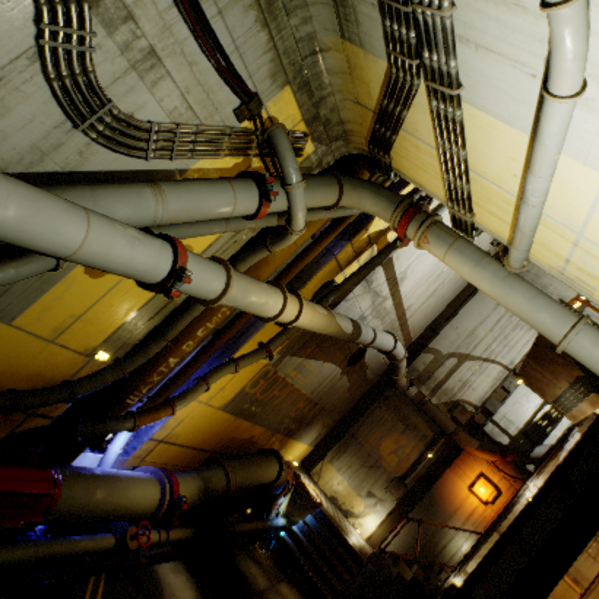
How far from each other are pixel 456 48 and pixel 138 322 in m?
5.54

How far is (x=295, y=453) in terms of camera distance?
16.7 meters

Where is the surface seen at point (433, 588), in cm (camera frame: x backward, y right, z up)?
(-1351, 385, -814)

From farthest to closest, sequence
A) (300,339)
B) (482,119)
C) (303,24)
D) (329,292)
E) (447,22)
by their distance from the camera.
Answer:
(300,339), (329,292), (303,24), (482,119), (447,22)

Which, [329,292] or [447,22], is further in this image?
[329,292]

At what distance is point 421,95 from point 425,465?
1437 centimetres

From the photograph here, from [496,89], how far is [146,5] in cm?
341

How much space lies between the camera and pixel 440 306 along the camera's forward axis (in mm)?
17703

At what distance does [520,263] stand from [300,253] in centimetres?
450

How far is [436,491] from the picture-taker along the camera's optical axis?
16.2 meters

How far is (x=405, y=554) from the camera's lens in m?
15.5

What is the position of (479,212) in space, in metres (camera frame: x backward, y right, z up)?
(-6.16, 2.49, 1.20)

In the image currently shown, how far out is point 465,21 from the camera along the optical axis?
3873 mm

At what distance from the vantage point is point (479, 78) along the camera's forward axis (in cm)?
425

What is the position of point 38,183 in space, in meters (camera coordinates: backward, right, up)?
(-4.88, -2.59, 1.18)

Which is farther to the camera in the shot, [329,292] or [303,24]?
[329,292]

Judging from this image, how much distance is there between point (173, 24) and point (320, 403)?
12.3 meters

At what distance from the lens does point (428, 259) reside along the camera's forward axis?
13.7 m

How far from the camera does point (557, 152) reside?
3.93 metres

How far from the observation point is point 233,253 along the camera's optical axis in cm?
755

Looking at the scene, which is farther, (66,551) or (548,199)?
(66,551)

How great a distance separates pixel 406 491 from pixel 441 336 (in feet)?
18.9

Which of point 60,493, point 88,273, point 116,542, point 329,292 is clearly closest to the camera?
point 88,273
